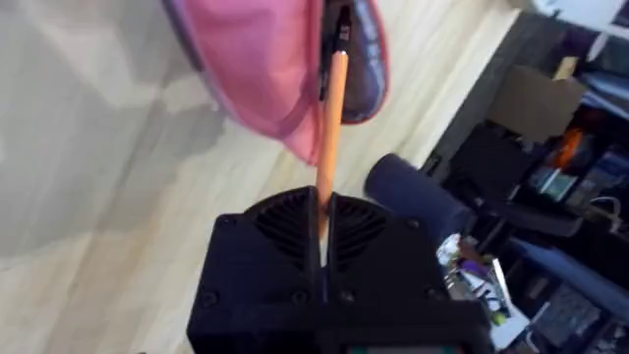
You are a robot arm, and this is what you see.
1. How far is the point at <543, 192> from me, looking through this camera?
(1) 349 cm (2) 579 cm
1
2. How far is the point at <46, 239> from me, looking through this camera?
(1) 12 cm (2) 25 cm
2
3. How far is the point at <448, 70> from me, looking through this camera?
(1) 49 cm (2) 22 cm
1
